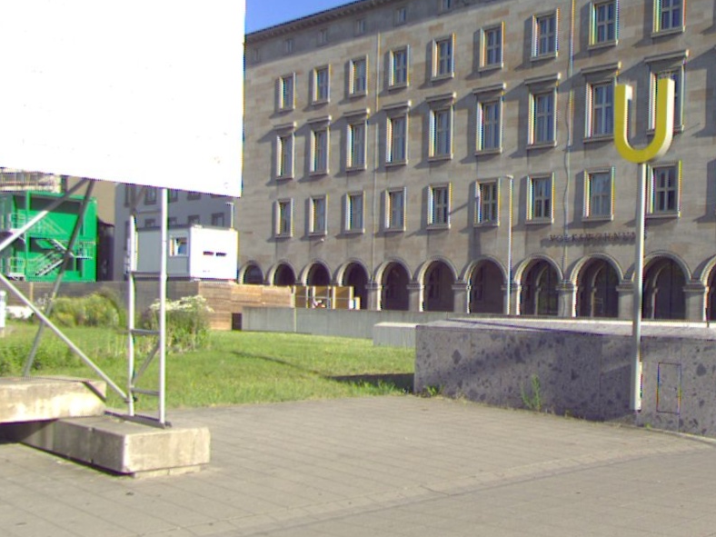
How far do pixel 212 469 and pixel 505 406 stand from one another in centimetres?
603

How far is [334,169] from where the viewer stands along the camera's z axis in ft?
193

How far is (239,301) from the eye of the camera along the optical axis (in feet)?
160

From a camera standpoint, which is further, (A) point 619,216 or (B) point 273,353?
(A) point 619,216

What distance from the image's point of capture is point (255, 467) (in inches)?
305

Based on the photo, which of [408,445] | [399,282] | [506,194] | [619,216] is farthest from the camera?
[399,282]

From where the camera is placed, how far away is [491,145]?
4922 centimetres

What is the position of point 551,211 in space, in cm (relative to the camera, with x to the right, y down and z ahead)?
(1002, -285, 4619)

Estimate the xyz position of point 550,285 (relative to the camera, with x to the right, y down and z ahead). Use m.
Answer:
(10.22, 0.87, 47.17)

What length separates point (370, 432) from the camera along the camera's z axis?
32.6 ft

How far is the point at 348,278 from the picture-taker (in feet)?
205

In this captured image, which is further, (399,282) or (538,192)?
(399,282)

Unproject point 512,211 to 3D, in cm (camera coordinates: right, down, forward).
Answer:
(828, -294, 4795)

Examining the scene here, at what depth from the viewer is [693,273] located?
4022cm

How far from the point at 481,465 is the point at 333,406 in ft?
13.3

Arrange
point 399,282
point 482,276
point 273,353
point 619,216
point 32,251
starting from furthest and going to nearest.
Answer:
point 32,251 > point 399,282 > point 482,276 > point 619,216 > point 273,353

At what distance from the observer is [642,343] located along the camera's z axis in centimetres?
1149

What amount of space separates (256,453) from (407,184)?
151ft

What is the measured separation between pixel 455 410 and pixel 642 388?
8.24 feet

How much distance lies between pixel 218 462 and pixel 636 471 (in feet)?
12.3

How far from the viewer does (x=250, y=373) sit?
1591cm

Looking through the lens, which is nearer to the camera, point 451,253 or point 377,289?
point 451,253

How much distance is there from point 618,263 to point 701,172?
5.71 m
